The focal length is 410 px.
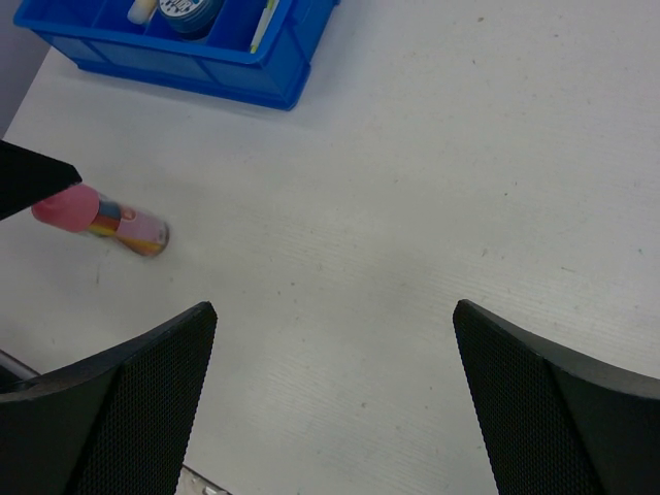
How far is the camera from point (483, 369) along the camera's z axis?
0.120 m

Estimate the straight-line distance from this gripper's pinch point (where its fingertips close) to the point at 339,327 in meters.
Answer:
0.210

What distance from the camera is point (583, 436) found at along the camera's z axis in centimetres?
7.1

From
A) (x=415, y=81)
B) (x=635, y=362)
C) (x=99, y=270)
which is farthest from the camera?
(x=99, y=270)

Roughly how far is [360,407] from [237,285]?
162 mm

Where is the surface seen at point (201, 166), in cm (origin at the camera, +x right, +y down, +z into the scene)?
(-14.9, -9.5, 44.1)

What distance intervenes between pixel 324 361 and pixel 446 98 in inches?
10.51

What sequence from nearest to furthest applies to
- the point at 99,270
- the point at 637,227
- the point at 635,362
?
1. the point at 635,362
2. the point at 637,227
3. the point at 99,270

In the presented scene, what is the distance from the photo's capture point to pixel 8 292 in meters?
0.474

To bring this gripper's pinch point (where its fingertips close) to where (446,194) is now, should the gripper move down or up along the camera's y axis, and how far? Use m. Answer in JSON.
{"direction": "up", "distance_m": 0.070}

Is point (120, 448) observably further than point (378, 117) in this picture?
No

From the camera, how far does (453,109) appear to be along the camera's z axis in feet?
1.234

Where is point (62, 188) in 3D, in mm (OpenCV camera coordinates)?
(-179, -43, 260)

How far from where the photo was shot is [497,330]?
4.33 inches

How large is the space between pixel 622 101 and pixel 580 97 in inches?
1.26

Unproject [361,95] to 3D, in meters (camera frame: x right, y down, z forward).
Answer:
(0.023, -0.159, 0.407)

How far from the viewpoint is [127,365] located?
89 mm

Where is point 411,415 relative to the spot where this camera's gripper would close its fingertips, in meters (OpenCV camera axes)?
(0.060, 0.110, 0.172)

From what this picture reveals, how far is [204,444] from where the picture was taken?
362 millimetres

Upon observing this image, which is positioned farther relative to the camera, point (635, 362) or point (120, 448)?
point (635, 362)

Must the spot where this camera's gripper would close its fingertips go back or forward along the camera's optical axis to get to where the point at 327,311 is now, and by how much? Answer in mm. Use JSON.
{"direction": "forward", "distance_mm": 212}

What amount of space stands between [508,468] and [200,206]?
0.390 metres

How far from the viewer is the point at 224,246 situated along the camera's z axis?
0.407 m

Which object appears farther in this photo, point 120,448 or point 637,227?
point 637,227

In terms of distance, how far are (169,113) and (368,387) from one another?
1.247ft

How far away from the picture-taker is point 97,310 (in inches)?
16.99

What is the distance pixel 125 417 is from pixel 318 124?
1.206 feet
